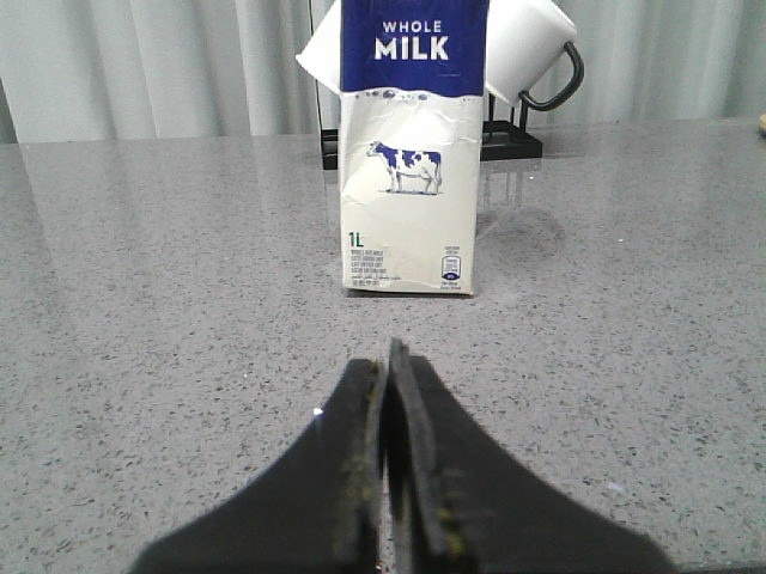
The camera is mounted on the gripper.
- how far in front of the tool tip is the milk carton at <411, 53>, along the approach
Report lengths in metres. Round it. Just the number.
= 0.20
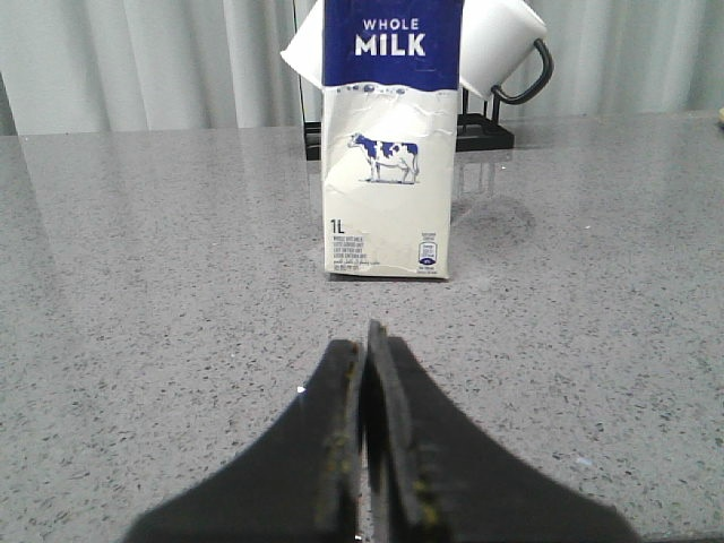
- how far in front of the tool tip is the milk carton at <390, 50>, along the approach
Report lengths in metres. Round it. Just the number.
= 0.20
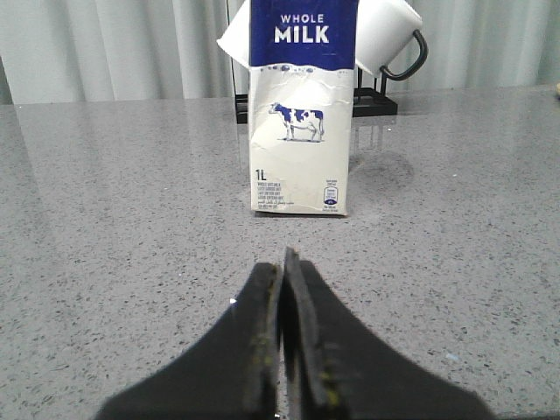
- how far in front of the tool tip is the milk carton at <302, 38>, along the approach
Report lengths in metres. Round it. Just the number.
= 0.20
